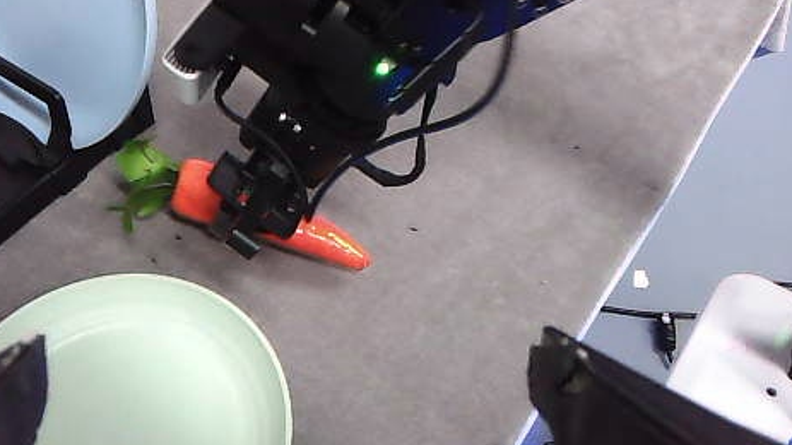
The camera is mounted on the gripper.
| distance from fingertips to the carrot seen at (324, 242) | 38.1 centimeters. |
